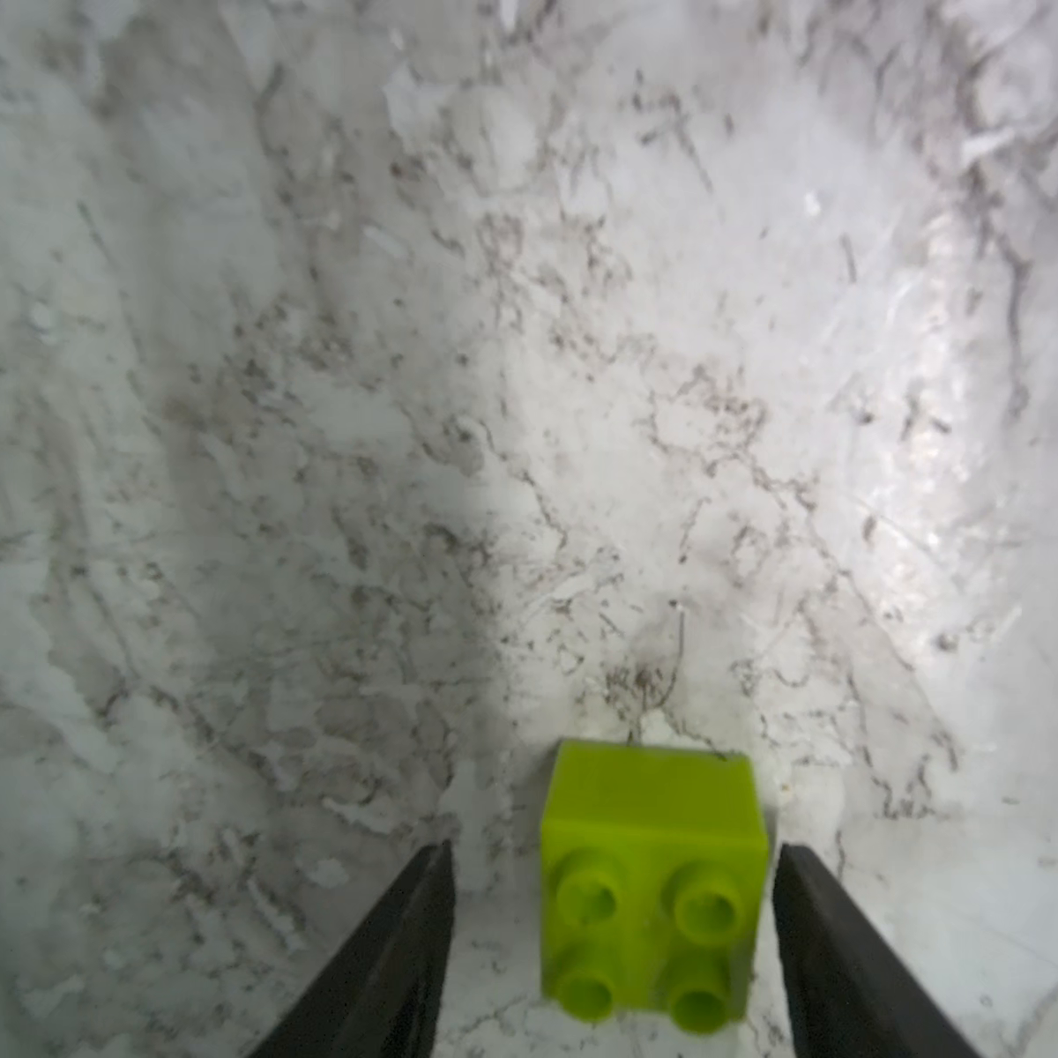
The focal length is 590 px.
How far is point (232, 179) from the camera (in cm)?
7.7
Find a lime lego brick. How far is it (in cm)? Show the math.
Location: (651, 857)
Opposite edges: (543, 878), (760, 898)
Apparent size = sqrt((760 - 543)**2 + (898 - 878)**2) = 218 px
True size ~ 3.0 cm
Distance = focal length * true size / apparent size = 590 * 3.0 / 218 = 8.1 cm
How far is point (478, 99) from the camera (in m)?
0.072
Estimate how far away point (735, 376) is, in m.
0.079
